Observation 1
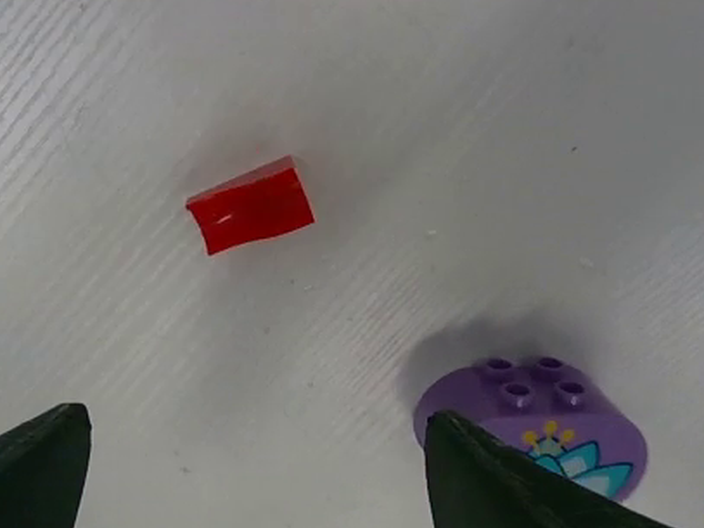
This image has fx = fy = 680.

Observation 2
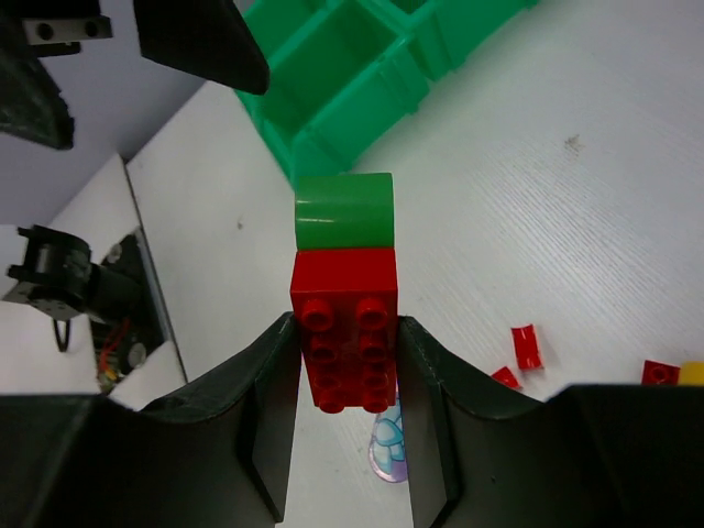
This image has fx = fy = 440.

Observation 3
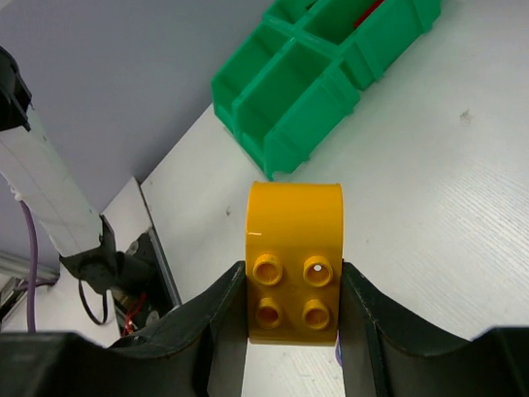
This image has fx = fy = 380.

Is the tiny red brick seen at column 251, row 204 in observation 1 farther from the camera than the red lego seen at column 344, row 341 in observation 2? yes
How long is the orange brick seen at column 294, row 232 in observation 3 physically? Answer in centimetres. approximately 5.6 centimeters
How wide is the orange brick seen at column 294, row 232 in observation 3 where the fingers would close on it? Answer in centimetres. approximately 3.1 centimeters
